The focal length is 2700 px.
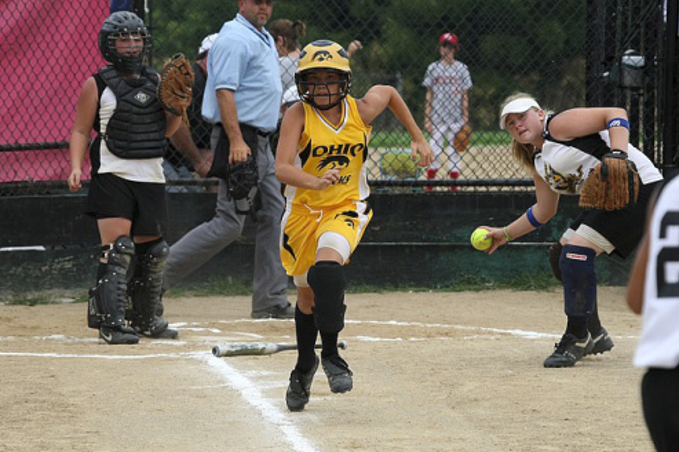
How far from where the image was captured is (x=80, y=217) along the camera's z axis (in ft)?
68.5

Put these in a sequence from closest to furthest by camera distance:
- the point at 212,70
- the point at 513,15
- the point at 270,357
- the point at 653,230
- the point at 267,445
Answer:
the point at 653,230, the point at 267,445, the point at 270,357, the point at 212,70, the point at 513,15

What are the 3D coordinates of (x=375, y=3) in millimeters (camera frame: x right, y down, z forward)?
(429, -2668, 32356)

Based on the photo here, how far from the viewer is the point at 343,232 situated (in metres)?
12.3

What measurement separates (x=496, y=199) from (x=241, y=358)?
709 cm

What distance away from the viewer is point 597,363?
595 inches

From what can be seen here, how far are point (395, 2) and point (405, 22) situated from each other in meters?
0.94

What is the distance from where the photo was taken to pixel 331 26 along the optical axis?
39.0 metres

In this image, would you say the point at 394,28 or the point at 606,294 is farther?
the point at 394,28

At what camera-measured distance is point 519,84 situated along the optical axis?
3054 cm

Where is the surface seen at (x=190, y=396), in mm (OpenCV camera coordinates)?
(-716, 819, 12968)

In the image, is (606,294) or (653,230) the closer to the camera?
(653,230)

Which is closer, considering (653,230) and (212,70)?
(653,230)

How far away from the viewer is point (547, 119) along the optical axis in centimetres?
1474

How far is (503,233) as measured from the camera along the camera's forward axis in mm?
14555

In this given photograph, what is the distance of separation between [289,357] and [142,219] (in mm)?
1882

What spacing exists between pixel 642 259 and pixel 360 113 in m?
6.85

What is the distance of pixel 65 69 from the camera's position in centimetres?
2066

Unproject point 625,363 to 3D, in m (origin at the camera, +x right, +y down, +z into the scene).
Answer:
(1.60, 0.76, 15.05)

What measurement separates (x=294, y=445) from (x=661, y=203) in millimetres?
4984

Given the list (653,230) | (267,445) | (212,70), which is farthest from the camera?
(212,70)

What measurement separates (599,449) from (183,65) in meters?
6.63

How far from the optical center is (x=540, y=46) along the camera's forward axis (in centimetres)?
2646
